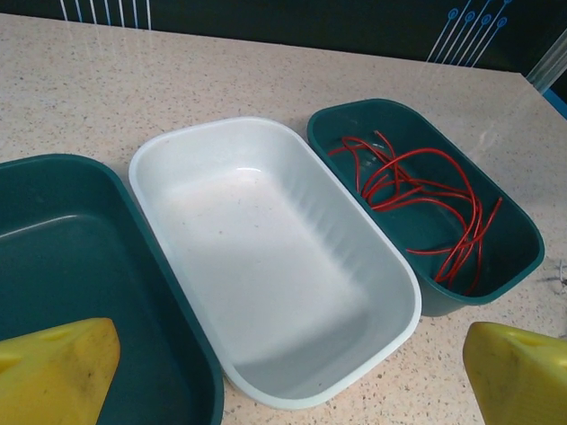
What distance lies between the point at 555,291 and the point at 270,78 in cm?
44.6

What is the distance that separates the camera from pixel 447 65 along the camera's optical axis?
0.673 m

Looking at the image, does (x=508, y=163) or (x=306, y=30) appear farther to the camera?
(x=306, y=30)

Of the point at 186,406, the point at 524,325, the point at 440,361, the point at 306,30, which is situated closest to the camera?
the point at 186,406

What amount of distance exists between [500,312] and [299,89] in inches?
14.82

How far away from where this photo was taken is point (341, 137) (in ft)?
1.402

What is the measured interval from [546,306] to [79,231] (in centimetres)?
46.6

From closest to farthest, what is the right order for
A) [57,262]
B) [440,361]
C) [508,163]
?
1. [57,262]
2. [440,361]
3. [508,163]

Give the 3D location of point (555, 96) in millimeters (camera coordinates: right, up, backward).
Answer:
(569, 242, -721)

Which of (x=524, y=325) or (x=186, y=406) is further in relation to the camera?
(x=524, y=325)

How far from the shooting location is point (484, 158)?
1.664 ft

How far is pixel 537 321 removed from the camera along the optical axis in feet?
1.156

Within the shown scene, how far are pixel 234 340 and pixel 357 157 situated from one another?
0.261m

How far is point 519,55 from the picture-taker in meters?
0.699

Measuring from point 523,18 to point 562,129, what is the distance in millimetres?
218

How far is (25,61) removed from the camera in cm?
41.7

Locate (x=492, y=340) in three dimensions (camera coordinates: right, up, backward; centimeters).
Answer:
(4.9, -3.0, -8.1)

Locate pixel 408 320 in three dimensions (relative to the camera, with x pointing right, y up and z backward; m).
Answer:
(0.090, -0.078, -0.252)

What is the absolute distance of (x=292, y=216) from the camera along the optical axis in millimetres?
360

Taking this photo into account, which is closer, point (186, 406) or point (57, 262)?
point (186, 406)

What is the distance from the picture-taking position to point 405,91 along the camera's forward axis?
574 millimetres

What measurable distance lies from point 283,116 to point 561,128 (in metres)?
0.520

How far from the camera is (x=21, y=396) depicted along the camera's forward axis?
63mm
